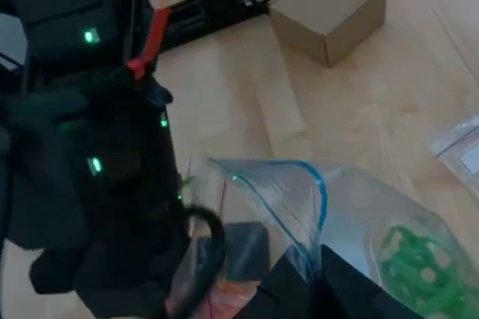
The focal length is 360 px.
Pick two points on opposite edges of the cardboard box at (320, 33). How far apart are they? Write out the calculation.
Real span ≈ 12.3 cm
Opposite edges: (276, 33), (370, 33)
Span in pixels = 370 - 276 = 94 px
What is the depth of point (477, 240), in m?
0.320
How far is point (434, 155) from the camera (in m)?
0.365
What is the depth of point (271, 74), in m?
0.471
